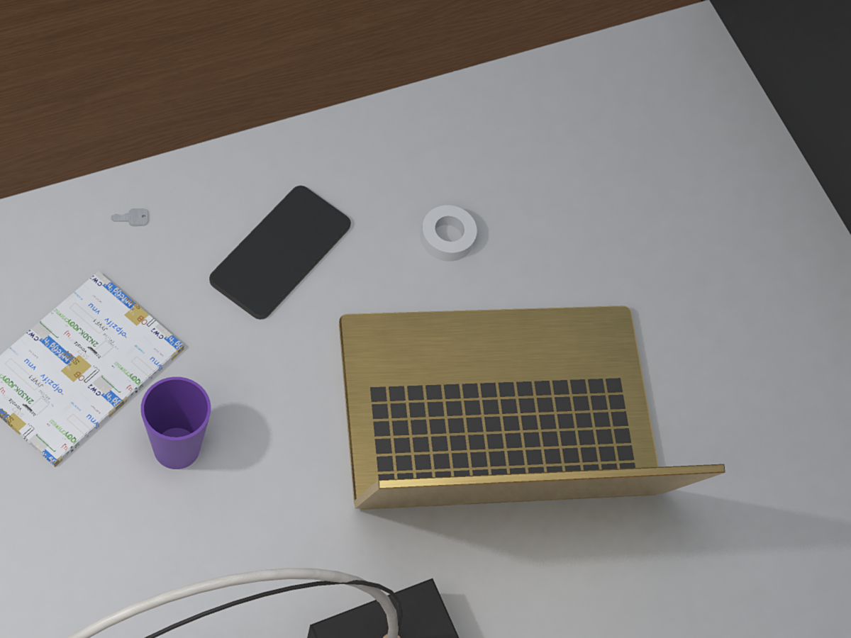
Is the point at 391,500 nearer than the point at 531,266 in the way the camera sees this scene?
Yes

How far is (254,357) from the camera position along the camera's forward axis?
166.3 centimetres

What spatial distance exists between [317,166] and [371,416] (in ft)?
1.011

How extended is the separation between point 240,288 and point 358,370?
0.502 ft

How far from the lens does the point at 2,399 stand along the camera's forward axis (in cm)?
159.5

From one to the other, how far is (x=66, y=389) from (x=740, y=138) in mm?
814

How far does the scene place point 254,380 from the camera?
1.651 m

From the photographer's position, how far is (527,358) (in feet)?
5.542

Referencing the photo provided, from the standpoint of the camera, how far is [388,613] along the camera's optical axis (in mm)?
1433

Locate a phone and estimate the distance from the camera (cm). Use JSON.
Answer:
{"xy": [279, 252], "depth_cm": 171.3}

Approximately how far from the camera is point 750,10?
73.96 inches

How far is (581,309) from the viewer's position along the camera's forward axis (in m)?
1.724

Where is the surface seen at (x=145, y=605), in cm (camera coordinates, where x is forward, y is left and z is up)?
(129.1, 22.3, -22.8)

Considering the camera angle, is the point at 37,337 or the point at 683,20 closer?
the point at 37,337

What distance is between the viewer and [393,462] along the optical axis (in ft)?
5.303

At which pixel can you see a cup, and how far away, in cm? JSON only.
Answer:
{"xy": [176, 418], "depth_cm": 159.6}

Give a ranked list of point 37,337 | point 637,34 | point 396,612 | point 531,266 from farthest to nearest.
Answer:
point 637,34 → point 531,266 → point 37,337 → point 396,612

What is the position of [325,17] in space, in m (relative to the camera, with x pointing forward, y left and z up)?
(2.710, 0.168, 0.504)

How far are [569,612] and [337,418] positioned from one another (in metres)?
0.301
